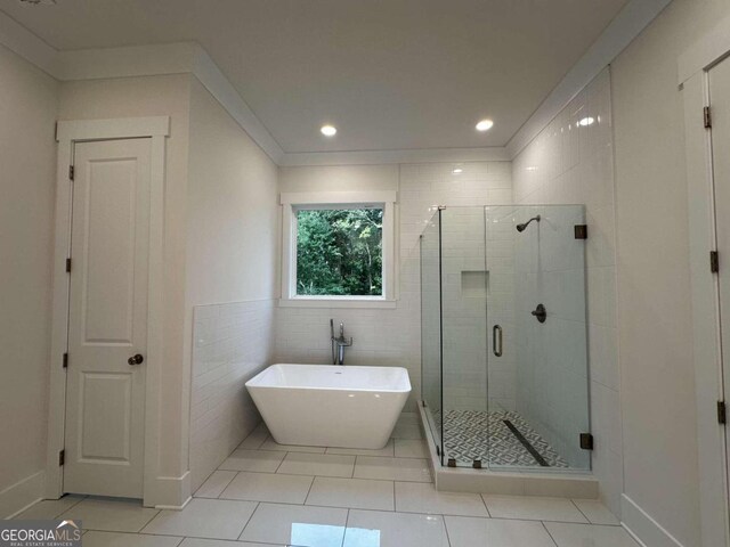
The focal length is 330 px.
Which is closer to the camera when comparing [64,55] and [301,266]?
[64,55]

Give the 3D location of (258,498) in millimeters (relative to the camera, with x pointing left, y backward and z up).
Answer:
(658, -2059, -1391)

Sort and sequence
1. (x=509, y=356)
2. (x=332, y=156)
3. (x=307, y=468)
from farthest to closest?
(x=332, y=156), (x=509, y=356), (x=307, y=468)

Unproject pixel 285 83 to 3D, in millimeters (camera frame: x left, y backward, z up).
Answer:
(572, -2406, 1370)

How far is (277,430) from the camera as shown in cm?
274

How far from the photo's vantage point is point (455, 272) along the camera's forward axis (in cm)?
310

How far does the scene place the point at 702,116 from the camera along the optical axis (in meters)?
1.37

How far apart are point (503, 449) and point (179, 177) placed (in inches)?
116

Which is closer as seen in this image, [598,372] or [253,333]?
[598,372]

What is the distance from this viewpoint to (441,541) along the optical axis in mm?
1706

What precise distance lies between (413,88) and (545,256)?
164cm

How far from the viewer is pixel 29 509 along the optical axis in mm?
1896

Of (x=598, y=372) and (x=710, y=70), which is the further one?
(x=598, y=372)

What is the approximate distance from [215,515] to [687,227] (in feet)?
9.13

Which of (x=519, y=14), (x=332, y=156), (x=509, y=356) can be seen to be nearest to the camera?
(x=519, y=14)

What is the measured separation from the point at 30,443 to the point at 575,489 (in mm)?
3292

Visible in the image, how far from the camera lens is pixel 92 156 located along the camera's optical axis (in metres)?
2.09

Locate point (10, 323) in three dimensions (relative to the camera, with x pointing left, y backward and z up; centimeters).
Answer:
(196, -184, -27)

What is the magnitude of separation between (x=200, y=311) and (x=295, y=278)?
1.75 metres

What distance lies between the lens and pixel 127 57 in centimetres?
206

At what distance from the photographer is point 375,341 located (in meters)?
3.59

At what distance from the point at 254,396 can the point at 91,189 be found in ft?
5.91

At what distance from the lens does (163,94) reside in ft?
6.79
